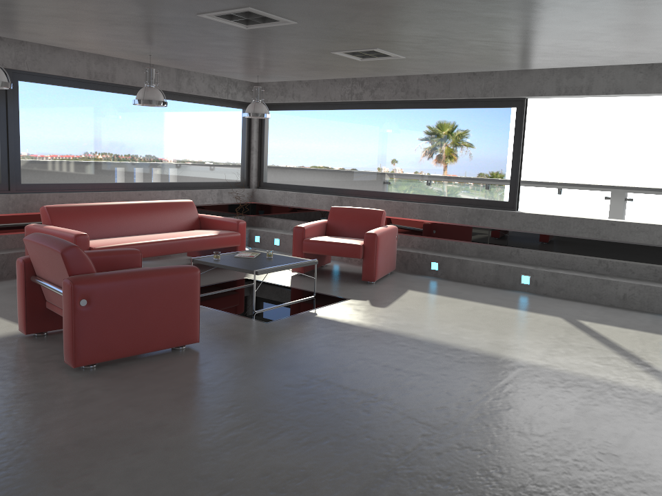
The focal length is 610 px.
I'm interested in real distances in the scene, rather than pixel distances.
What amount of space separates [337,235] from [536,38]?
413 centimetres

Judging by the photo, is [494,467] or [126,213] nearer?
[494,467]

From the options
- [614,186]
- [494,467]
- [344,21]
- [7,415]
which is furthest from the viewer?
[614,186]

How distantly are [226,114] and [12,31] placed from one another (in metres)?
4.68

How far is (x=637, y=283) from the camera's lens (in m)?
6.98

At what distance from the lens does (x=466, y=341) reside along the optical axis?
5463 mm

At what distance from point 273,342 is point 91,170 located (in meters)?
4.67

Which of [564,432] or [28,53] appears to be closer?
[564,432]

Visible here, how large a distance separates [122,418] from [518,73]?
6537 mm

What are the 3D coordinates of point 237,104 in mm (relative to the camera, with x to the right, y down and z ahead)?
(-1601, -2448, 10409)

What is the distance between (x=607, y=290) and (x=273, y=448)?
527cm

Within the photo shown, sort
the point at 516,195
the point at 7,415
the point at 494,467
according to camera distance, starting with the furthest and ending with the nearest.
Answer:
the point at 516,195, the point at 7,415, the point at 494,467

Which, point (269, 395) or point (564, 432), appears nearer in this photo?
point (564, 432)

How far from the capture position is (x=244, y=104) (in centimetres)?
1054

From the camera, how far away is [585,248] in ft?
25.1

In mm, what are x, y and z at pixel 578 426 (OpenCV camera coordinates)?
(1524, 1099, 3782)

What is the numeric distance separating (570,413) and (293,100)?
24.3 feet

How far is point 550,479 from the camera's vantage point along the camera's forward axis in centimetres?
312

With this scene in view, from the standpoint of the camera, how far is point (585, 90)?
746cm

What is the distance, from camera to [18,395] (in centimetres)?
386

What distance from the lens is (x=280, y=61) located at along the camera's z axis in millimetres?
6992

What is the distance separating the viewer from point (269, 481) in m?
2.97

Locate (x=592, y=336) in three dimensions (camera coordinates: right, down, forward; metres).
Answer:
(2.48, 0.84, 5.83)
